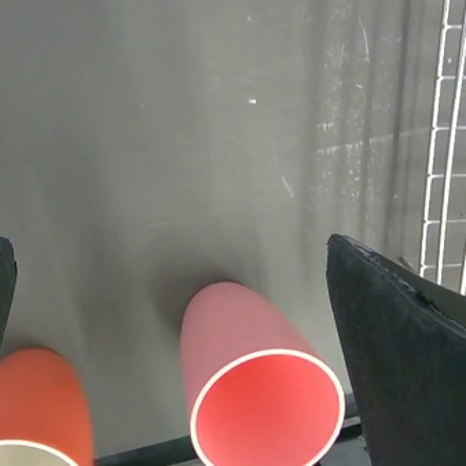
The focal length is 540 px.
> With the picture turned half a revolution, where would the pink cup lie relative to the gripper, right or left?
Left
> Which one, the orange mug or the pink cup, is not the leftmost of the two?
The pink cup
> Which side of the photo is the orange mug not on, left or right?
Right
